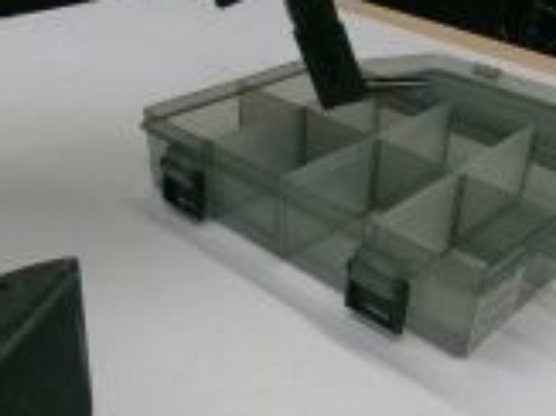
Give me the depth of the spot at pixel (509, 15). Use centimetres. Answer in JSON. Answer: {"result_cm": 180}
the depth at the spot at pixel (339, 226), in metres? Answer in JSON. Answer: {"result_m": 0.29}
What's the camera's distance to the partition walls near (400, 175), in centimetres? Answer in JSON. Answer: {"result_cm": 35}
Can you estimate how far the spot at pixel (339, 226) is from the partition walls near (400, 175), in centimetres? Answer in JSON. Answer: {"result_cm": 7}
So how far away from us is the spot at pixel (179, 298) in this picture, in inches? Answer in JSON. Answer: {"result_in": 12}
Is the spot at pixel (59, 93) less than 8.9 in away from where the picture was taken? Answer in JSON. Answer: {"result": false}
